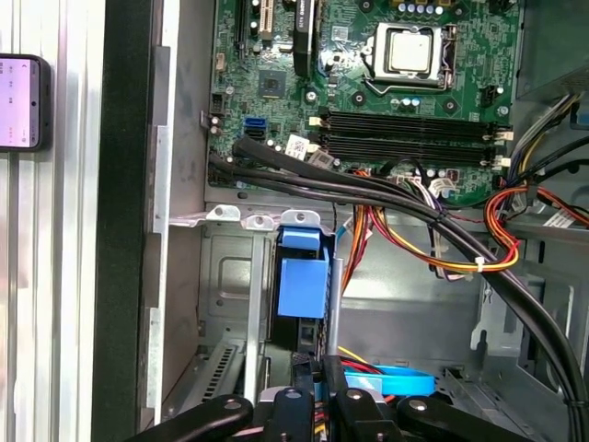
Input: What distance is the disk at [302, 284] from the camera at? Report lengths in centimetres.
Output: Around 16.3 centimetres.
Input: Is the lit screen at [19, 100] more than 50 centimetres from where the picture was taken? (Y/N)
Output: N
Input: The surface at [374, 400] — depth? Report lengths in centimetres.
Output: 11.0 centimetres, roughly.
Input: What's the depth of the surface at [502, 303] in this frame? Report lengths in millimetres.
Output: About 263 millimetres.
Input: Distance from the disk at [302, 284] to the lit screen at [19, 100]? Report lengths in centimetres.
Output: Close to 30.0 centimetres.
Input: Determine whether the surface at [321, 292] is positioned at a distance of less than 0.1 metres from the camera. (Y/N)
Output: N
